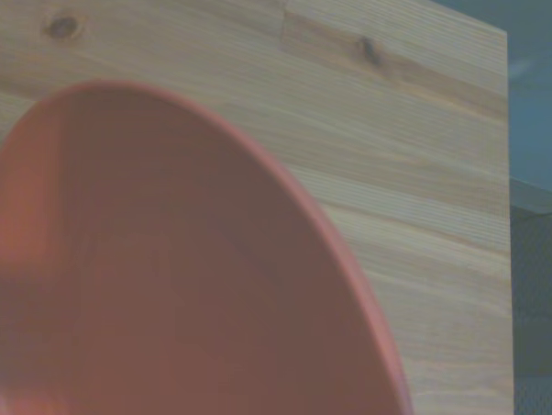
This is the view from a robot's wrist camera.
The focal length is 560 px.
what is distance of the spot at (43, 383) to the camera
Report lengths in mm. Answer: 227 mm
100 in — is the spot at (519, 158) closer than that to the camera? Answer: yep
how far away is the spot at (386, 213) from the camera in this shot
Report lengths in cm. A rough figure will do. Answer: 35 cm
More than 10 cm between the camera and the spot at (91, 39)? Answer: yep
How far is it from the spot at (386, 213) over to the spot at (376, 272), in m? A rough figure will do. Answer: 0.04 m
